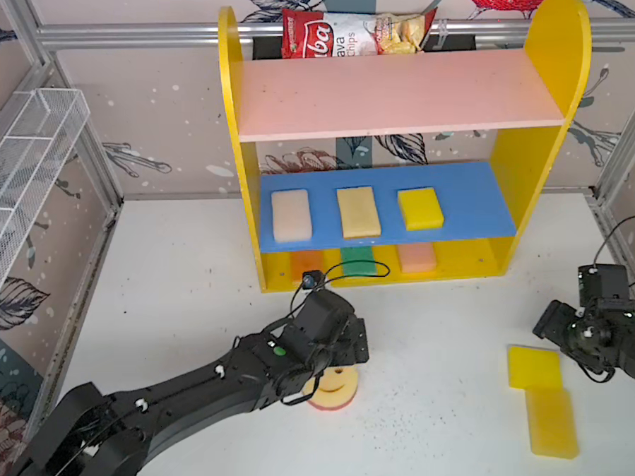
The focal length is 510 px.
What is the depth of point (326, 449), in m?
0.857
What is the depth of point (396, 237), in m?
0.985
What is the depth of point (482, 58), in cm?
88.5
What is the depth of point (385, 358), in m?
0.978
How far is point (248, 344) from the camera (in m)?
0.622
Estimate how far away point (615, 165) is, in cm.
119.2
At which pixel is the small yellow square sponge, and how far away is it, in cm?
(421, 207), 99.7 cm
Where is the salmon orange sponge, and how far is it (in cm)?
(415, 258), 106.7 cm
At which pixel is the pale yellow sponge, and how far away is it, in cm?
(360, 217), 98.0 cm
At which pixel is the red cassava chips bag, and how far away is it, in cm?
(305, 33), 87.9 cm
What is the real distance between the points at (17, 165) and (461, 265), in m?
0.836
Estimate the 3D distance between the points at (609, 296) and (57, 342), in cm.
100.4
